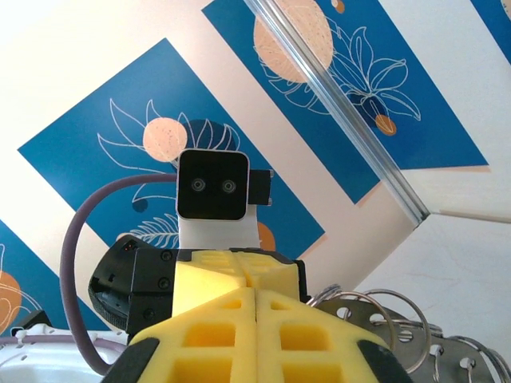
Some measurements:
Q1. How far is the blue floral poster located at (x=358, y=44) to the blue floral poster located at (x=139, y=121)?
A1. 49.9 centimeters

